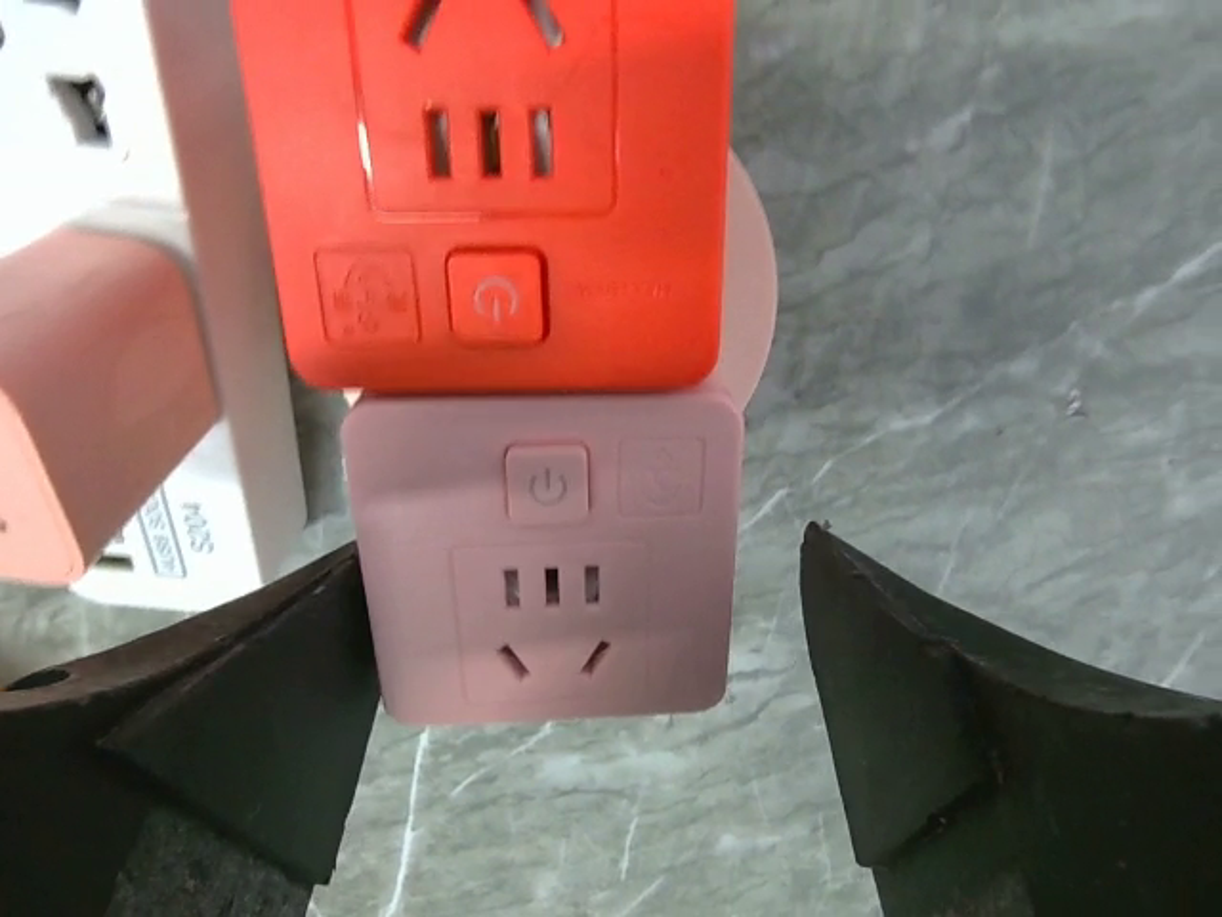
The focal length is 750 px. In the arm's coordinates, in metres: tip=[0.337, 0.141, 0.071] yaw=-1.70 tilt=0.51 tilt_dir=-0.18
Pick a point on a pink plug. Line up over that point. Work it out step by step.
Pink plug: pixel (548, 539)
Where the gripper would land: (598, 547)
Gap right in the image ≈ -0.006 m
Gap up in the image ≈ 0.021 m
Image right, in the arm's axes = (cos(yaw), sin(yaw)) = (cos(-1.70), sin(-1.70)) = (-0.129, -0.992)
Image up, in the arm's axes = (-sin(yaw), cos(yaw)) = (0.992, -0.129)
Move = gap right * image right + gap up * image up = -0.006 * (-0.129, -0.992) + 0.021 * (0.992, -0.129) = (0.022, 0.003) m
Goal = tip + move = (0.337, 0.141) + (0.022, 0.003) = (0.359, 0.144) m
Length of the move = sqrt(0.022^2 + 0.003^2) = 0.022 m
Already lined up (within 0.02 m)? 0.022 >= 0.02, so no
